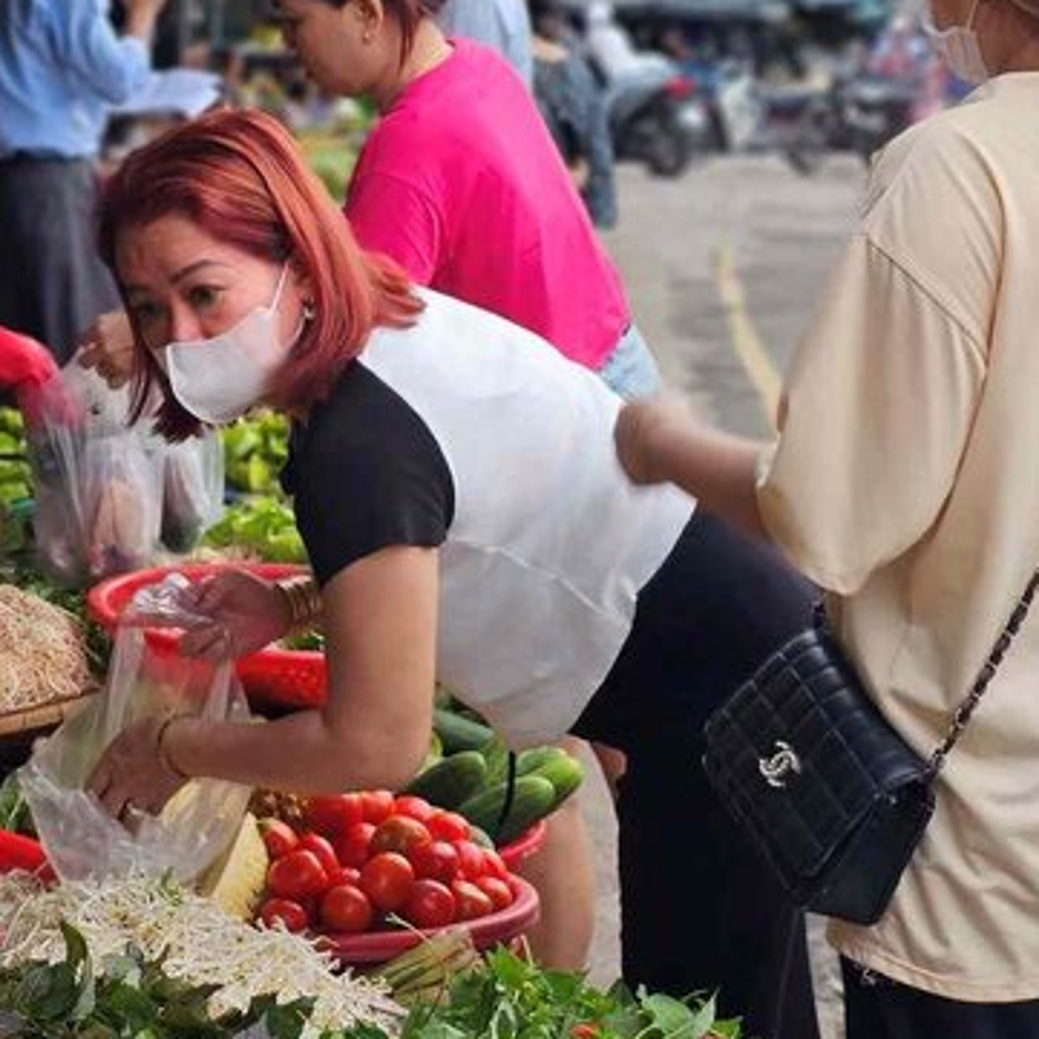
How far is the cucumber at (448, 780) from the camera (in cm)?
374.0
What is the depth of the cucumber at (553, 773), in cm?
386.7
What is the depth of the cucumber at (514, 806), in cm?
373.8
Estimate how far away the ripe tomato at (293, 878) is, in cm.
318.9
